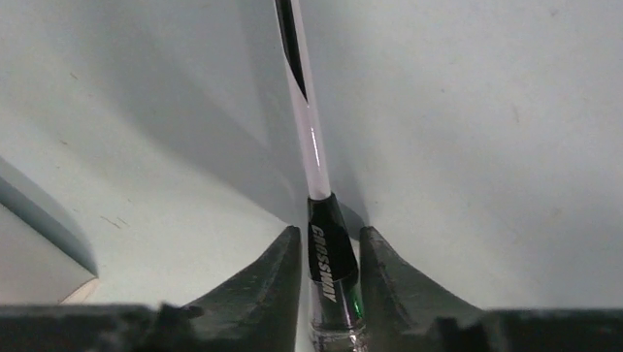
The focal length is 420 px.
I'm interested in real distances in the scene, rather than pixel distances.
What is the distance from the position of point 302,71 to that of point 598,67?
0.267ft

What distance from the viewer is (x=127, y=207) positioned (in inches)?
6.97

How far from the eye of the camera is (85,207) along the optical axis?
0.184m

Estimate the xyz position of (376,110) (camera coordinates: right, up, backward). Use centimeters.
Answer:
(2.0, 2.0, -12.8)

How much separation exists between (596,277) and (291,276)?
3.96 inches

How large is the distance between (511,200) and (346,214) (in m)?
0.054

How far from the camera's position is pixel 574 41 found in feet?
0.345

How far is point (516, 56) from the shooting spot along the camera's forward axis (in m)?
0.111

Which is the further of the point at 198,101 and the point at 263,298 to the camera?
the point at 198,101

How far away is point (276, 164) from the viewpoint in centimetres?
14.7

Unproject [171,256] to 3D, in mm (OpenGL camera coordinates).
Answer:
(-60, -35, -182)

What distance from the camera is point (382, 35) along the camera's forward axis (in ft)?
0.389

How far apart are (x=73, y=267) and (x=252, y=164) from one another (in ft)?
0.324

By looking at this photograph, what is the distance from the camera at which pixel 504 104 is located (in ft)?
0.383

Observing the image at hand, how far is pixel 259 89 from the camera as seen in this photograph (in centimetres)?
13.7

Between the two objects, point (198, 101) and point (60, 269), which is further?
point (60, 269)

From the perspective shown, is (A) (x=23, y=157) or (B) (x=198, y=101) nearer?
(B) (x=198, y=101)
